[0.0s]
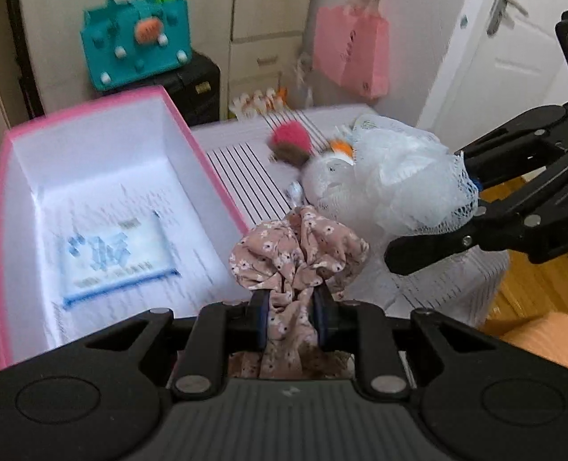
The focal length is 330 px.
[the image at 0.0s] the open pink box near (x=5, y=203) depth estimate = 22.5cm
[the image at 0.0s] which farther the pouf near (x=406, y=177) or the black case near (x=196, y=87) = The black case
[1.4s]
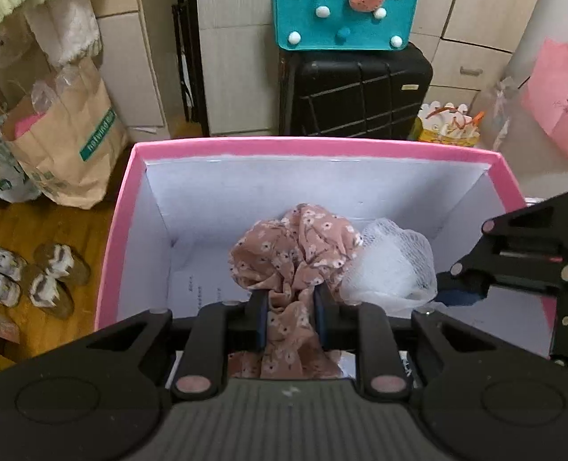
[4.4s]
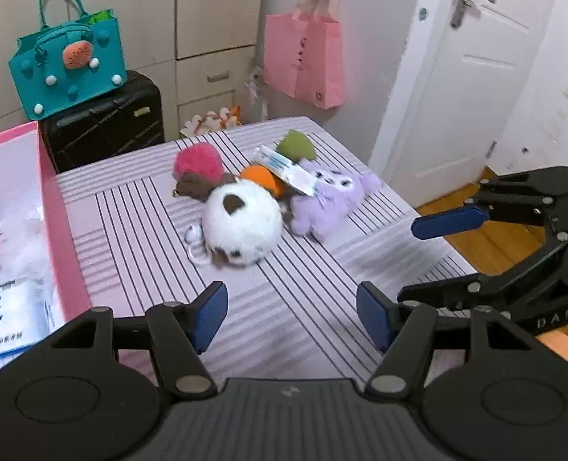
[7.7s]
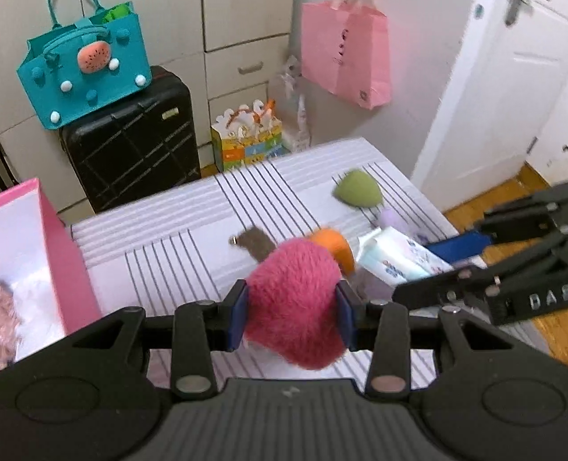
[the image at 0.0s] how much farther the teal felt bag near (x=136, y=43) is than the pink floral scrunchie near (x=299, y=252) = 54.4cm
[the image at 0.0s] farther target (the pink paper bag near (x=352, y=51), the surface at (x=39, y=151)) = The pink paper bag near (x=352, y=51)
